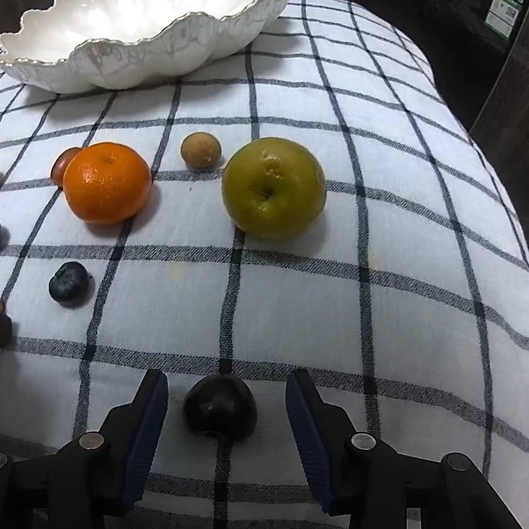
I'd like the distance from the camera to the green apple. Answer: Depth: 5.3 inches.
Ignore everything else; how wide is the green apple? Answer: 1.8 inches
From the camera's point of view, is the orange at (x=107, y=180) or the dark cherry at (x=220, y=406) farther away? Answer: The orange, it's more distant.
How far from the camera would you say the white scalloped bowl is? Answer: It's roughly 6.8 inches from the lens.
I'm curious how wide the dark cherry at (x=220, y=406) is. Answer: Just about 1.0 inches.
